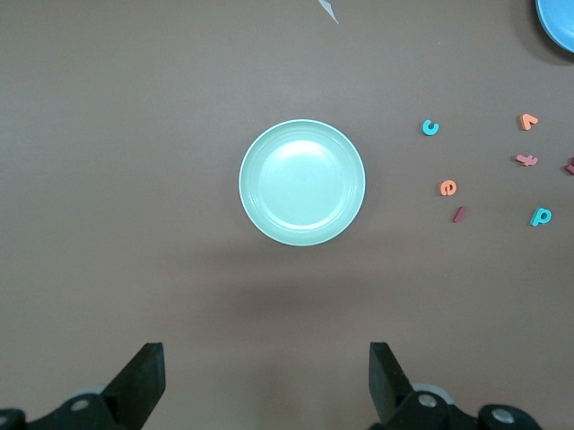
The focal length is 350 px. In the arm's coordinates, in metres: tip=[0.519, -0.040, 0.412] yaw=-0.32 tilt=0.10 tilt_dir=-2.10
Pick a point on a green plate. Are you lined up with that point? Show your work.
Green plate: pixel (301, 175)
Going straight down, the gripper lands at: (288, 210)
Gap right in the image ≈ 0.023 m
Gap up in the image ≈ 0.056 m
Image right, in the arm's axes = (cos(yaw), sin(yaw)) = (cos(-0.32), sin(-0.32)) = (0.949, -0.315)
Image up, in the arm's axes = (-sin(yaw), cos(yaw)) = (0.315, 0.949)
Move = gap right · image right + gap up · image up = 0.023 · (0.949, -0.315) + 0.056 · (0.315, 0.949) = (0.039, 0.046) m
New position = tip + move = (0.519, -0.040) + (0.039, 0.046) = (0.558, 0.006) m
Distance to move = √(0.039² + 0.046²) = 0.060 m
Lined up (within 0.02 m)? 0.060 ≥ 0.02, so no
